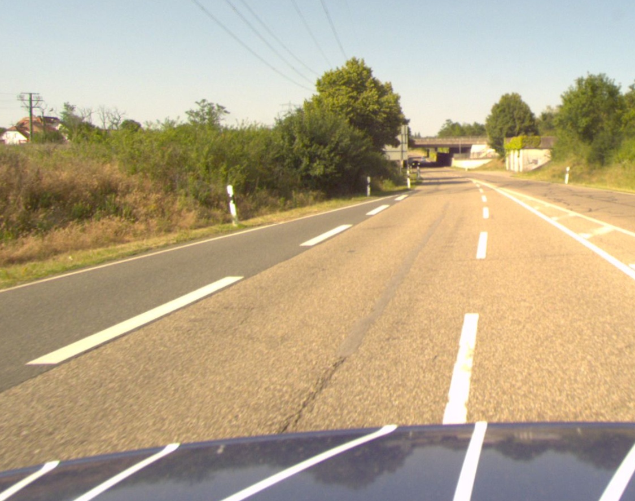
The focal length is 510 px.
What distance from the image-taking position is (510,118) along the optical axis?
223ft

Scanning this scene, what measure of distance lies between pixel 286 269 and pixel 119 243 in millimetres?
6413

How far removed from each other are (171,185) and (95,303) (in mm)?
10315

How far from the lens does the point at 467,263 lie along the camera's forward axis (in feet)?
26.9

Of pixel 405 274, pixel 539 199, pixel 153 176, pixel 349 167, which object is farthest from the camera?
pixel 349 167

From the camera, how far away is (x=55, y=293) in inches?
357

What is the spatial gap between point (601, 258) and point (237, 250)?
7395mm

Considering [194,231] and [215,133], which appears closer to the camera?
[194,231]

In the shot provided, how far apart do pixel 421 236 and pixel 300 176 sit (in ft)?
41.9

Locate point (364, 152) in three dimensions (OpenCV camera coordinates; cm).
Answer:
(245, -506, 2716)

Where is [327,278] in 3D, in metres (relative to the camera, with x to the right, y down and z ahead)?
(0.21, 0.41, 8.15)

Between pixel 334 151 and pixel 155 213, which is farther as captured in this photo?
pixel 334 151

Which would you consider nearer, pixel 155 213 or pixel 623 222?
pixel 623 222

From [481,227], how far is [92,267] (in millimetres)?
7787

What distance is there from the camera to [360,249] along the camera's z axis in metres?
10.6

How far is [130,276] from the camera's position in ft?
32.6

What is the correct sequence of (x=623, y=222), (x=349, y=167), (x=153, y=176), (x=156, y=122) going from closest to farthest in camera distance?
1. (x=623, y=222)
2. (x=153, y=176)
3. (x=156, y=122)
4. (x=349, y=167)

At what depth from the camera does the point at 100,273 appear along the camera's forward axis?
10.5m

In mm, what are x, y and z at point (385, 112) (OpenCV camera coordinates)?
(4296, -8765, 32817)

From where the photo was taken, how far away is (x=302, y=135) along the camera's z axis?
78.6ft

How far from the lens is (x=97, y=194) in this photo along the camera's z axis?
15962 millimetres

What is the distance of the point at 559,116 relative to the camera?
37352mm

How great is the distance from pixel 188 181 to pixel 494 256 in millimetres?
11731
